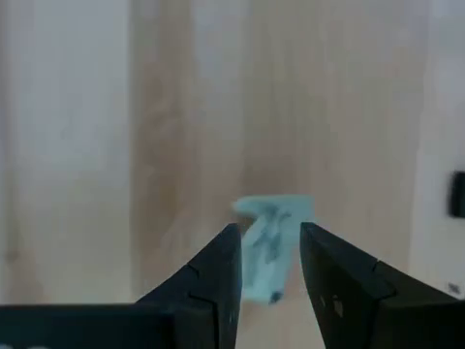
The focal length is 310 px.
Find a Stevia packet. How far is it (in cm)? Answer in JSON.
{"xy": [268, 241], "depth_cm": 13.3}
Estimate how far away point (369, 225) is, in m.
0.154
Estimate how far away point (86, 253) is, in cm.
12.3
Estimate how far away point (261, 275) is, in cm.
13.4
